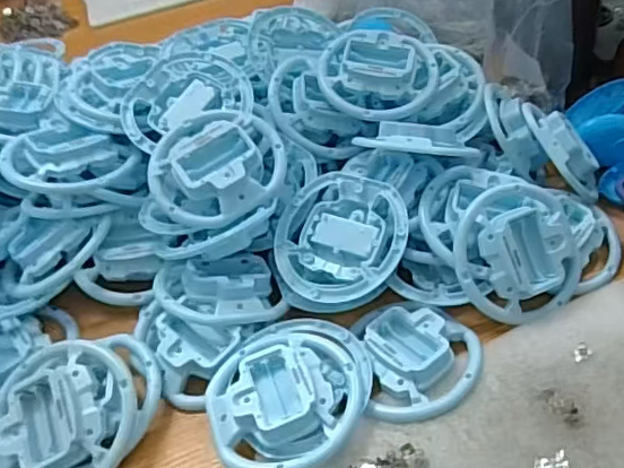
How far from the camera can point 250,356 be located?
449mm

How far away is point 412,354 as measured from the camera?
0.450 meters

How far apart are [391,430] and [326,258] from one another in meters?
0.139

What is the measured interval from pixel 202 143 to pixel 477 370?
264mm

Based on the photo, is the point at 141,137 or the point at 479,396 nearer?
the point at 479,396

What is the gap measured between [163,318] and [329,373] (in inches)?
5.11

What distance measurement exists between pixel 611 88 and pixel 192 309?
43.1cm

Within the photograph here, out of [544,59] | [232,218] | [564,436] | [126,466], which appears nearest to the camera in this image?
[564,436]

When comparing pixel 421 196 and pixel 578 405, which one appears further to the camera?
pixel 421 196

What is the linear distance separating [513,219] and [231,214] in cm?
21.0

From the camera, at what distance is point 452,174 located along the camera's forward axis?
51.9 centimetres

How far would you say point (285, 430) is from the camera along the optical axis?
0.419 m

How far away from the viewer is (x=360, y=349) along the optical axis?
18.28 inches

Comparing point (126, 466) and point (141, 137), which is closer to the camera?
point (126, 466)

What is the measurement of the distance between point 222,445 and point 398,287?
167mm

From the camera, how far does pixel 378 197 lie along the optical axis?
0.494m

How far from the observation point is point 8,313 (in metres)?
0.538

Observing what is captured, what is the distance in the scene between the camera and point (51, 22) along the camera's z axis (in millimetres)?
964

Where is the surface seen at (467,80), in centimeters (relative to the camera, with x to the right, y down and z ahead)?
(13.9, -13.6, 56.1)

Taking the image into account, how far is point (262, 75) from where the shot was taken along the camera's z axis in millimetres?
578

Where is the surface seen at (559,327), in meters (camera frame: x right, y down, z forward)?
(0.181, 0.069, 0.459)

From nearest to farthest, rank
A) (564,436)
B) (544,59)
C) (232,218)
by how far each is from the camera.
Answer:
1. (564,436)
2. (232,218)
3. (544,59)

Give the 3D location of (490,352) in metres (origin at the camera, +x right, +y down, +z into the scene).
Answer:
(0.128, 0.085, 0.457)
